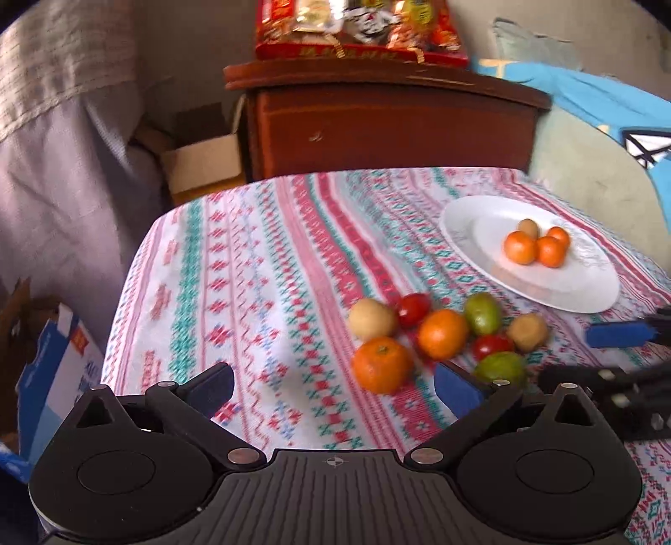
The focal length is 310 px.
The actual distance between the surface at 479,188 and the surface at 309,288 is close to 30.6 cm.
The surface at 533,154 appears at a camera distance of 44.0 cm.
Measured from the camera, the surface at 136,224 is 40.0 cm away.
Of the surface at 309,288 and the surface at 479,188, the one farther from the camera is the surface at 479,188.
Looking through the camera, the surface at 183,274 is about 24.7 cm away.
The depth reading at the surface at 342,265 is 25.1 cm.
